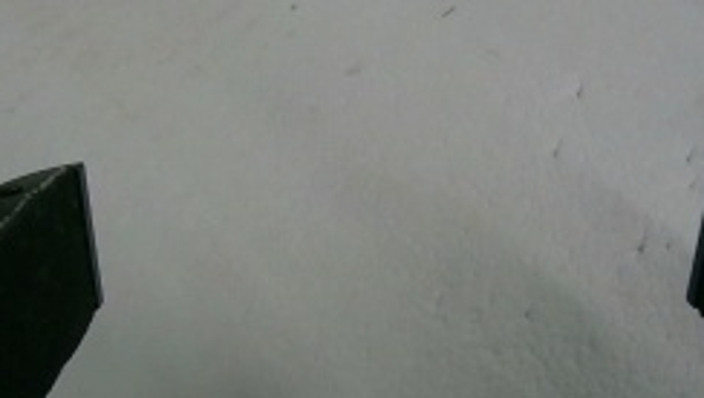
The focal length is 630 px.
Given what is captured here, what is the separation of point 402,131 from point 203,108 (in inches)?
2.04

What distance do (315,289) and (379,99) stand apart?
5.2 centimetres

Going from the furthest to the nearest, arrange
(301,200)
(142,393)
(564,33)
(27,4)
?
(27,4), (564,33), (301,200), (142,393)

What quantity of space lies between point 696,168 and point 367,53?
82 millimetres

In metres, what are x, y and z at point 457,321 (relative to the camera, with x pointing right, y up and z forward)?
(0.020, -0.024, 0.125)

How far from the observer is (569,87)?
15.3 cm

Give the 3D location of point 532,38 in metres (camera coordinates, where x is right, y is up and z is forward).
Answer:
(0.047, 0.042, 0.163)

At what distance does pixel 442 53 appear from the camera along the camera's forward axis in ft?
0.534

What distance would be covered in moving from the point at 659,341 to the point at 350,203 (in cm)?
6.6

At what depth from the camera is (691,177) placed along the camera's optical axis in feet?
0.451

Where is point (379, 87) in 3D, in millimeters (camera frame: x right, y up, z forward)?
(7, 28, 159)

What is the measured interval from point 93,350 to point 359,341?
54mm

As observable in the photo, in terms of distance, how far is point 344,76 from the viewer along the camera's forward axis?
16.2cm

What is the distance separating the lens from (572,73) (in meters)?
0.156

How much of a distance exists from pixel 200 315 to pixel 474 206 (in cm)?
6.3

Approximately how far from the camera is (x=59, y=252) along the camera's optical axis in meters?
0.082

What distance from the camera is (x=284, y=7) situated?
178 millimetres

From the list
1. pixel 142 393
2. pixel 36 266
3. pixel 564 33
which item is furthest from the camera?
pixel 564 33

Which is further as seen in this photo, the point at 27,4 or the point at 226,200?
the point at 27,4

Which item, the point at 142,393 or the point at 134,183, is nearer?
the point at 142,393

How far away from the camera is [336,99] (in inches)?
6.21

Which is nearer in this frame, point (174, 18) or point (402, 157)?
point (402, 157)

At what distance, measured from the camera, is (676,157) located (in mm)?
140
